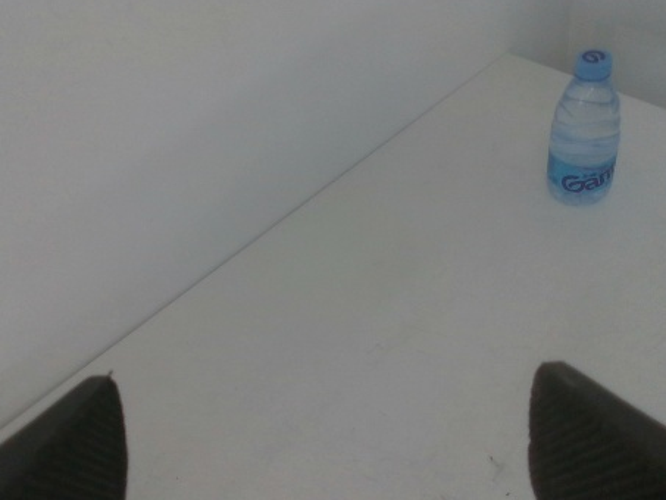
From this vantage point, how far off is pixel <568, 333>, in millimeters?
613 mm or so.
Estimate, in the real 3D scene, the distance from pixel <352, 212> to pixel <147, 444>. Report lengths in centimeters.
Estimated: 33.4 cm.
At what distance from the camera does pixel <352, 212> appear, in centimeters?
Around 77.0 cm.
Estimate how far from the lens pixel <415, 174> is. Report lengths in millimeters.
It's 791 mm away.
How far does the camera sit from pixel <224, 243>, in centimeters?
Roughly 74.2 cm.
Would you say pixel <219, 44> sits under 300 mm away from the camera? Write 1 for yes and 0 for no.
0
